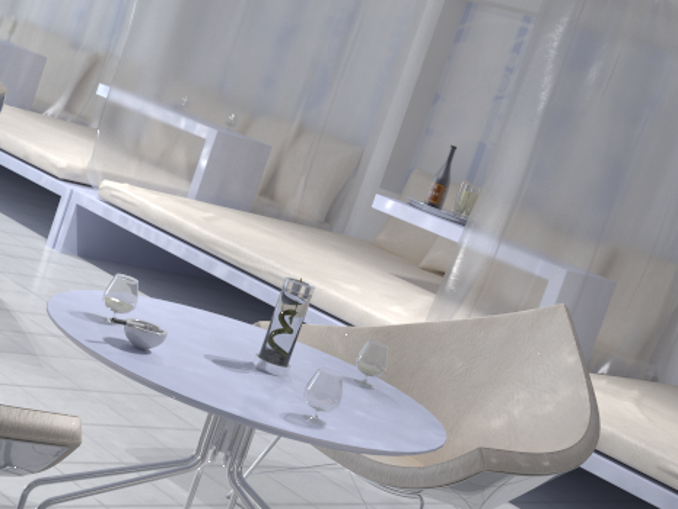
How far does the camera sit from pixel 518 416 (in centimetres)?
343

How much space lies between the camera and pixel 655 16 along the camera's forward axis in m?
4.94

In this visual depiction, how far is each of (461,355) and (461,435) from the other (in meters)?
0.25

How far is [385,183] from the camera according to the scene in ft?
24.5

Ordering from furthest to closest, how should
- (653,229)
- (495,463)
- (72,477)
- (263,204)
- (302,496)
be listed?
(263,204)
(653,229)
(302,496)
(495,463)
(72,477)

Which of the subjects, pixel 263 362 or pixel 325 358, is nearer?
pixel 263 362

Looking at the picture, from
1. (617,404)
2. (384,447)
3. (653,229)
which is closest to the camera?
(384,447)

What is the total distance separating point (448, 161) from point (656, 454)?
7.27 feet

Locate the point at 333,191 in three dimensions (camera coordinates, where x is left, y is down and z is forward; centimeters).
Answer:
(3, -36, 732)

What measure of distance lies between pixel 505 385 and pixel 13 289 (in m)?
2.23

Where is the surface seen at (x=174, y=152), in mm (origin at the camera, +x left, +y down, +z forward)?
(821, -509, 6405)

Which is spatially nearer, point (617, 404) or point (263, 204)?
point (617, 404)

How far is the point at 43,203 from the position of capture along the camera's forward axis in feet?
24.0

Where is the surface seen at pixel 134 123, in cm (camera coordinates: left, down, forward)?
(98, -63, 615)

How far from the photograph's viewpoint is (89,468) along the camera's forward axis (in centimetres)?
328

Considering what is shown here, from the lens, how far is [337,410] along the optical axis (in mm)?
2438

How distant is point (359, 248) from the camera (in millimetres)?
6741

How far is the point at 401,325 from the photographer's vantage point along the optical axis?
3.70 m

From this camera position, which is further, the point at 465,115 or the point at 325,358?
the point at 465,115

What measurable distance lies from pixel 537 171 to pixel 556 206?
0.19 m

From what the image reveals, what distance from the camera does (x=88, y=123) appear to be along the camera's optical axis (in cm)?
873

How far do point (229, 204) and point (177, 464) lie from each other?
4.27m

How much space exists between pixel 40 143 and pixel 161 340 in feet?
14.3
